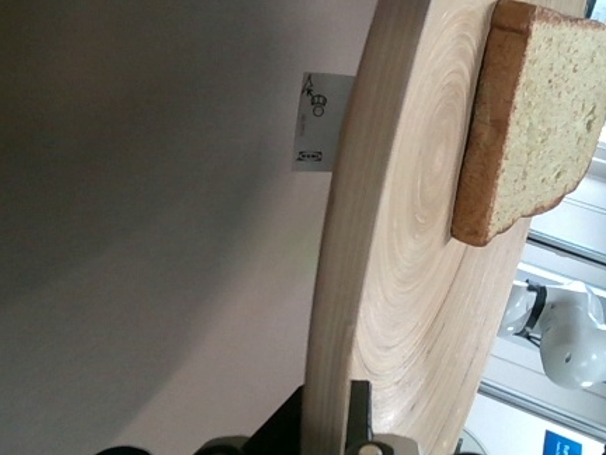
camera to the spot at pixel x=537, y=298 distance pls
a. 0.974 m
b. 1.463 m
a. 0.974 m
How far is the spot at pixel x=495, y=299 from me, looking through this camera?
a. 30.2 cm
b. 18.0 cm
a. 30.2 cm
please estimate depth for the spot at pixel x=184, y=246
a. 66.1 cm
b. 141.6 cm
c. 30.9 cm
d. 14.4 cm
c. 30.9 cm
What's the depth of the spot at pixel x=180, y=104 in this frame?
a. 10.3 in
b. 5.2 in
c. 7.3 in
a. 10.3 in
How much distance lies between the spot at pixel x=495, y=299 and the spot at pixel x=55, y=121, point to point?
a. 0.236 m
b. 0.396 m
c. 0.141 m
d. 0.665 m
a. 0.236 m
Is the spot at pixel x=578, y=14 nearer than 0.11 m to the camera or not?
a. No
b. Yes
a. No
